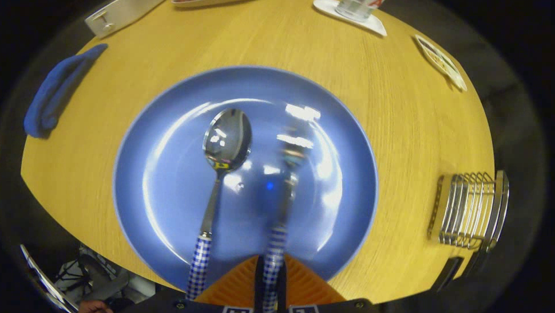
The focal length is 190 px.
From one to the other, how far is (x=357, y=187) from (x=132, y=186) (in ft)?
0.677

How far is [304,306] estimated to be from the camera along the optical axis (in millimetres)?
57

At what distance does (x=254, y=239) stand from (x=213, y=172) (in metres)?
0.075

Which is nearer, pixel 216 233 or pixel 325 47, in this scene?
pixel 216 233

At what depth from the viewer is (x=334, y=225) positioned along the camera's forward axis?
150mm

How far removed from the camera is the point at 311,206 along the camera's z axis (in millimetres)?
156

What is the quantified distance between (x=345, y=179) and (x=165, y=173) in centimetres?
16.6

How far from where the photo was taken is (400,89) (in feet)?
0.715

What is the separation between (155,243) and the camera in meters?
0.126

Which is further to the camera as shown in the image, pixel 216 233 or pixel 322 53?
pixel 322 53

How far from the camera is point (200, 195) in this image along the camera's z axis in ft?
0.495

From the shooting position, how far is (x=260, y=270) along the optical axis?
0.347 ft

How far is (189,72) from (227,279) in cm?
25.3

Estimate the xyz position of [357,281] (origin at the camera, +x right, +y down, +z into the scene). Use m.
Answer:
(0.098, 0.161, 0.158)

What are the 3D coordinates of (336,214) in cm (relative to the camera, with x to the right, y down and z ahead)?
(5.3, 5.7, 15.3)

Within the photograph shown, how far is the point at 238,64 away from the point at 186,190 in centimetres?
17.8

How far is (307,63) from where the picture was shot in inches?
8.31

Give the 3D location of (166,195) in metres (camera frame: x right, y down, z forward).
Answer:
(-0.103, 0.038, 0.148)

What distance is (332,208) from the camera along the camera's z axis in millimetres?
155

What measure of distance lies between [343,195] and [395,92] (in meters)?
0.197
